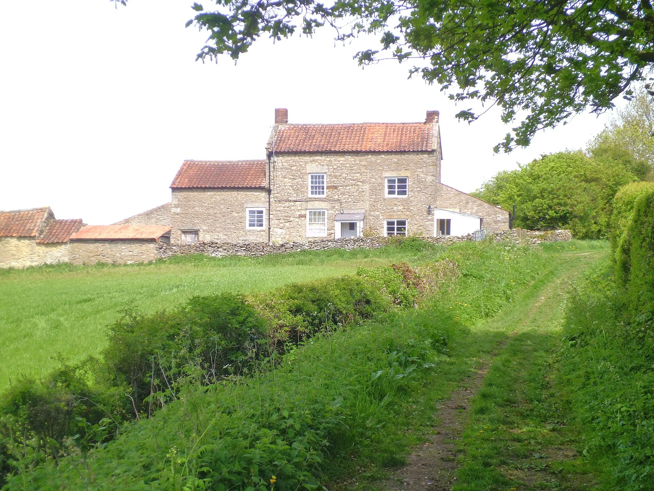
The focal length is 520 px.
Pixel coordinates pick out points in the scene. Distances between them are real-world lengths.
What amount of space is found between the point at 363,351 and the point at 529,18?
4904 millimetres

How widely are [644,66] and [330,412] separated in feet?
19.2

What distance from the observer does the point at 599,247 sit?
29.0m

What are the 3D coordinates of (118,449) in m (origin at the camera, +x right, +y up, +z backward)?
(-1.67, -1.64, -4.17)

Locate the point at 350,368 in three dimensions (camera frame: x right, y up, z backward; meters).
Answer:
(0.32, -1.64, -6.95)

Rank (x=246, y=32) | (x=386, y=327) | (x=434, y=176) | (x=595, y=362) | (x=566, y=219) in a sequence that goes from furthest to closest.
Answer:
(x=566, y=219)
(x=434, y=176)
(x=386, y=327)
(x=595, y=362)
(x=246, y=32)

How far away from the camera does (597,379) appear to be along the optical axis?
691 cm

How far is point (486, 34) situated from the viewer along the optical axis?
7.19 meters

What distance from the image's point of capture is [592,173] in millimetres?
44375

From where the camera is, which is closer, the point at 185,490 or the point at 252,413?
the point at 185,490

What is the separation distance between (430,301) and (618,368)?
6300 mm

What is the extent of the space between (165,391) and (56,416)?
102 centimetres

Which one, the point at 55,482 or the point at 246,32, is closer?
the point at 55,482

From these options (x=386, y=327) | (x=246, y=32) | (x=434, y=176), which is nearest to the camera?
(x=246, y=32)

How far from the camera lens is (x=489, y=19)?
18.7 feet

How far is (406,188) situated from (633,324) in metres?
26.9

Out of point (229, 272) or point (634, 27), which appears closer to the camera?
point (634, 27)

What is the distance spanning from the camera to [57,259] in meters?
31.0

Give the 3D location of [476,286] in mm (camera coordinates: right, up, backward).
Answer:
(4356, -1207, -15156)

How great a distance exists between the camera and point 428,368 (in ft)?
28.6

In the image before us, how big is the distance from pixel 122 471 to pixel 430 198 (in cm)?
3207

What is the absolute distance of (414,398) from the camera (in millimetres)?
7504

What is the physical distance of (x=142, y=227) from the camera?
3250cm
